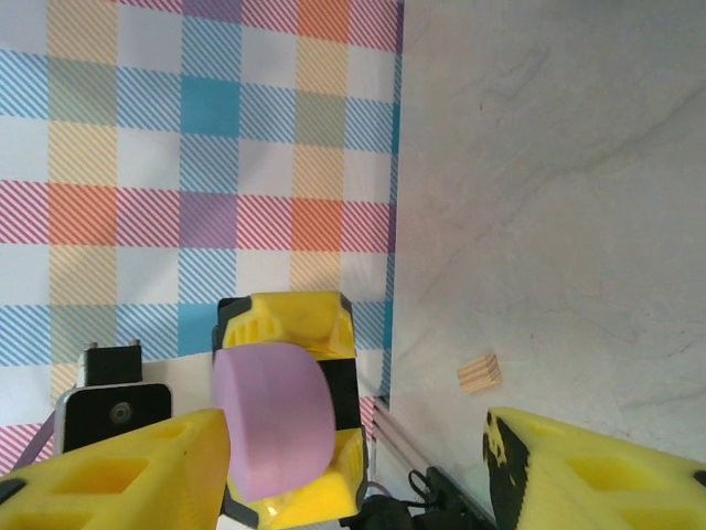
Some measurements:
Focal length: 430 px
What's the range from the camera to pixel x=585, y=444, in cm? It's about 7.1 centimetres away.
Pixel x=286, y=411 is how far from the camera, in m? Roughly 0.104 metres from the viewpoint.
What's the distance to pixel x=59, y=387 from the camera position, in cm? 63.1 centimetres or so.
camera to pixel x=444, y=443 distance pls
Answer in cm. 55.9 centimetres from the camera.
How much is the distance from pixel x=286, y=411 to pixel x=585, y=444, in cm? Somewhere around 6.4 centimetres.
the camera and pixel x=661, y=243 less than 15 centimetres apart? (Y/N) N
